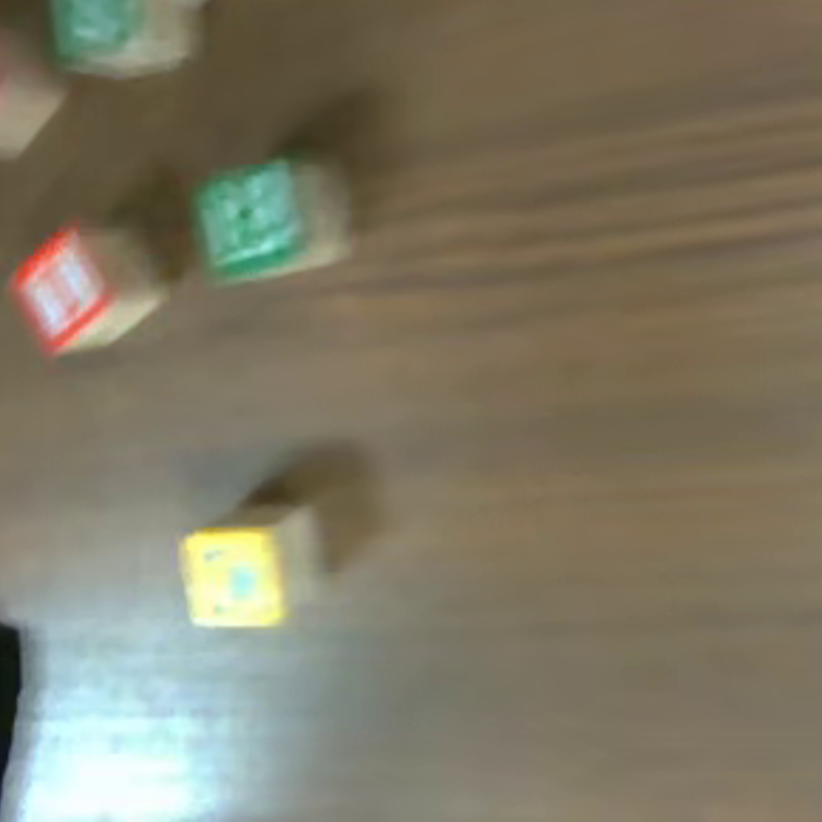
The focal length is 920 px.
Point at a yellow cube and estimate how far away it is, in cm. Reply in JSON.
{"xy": [250, 554], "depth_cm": 28.7}
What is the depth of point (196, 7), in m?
0.309
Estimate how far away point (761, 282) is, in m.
0.259
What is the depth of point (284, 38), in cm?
30.0
